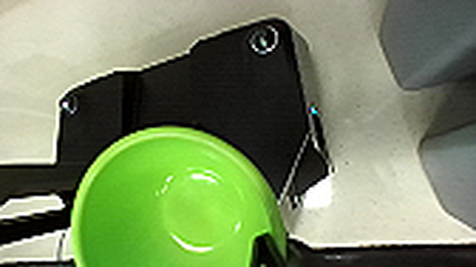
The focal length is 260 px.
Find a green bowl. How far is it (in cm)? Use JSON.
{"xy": [174, 203], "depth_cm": 18.2}
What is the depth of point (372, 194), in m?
0.655
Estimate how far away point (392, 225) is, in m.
0.647
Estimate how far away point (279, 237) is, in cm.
14.2
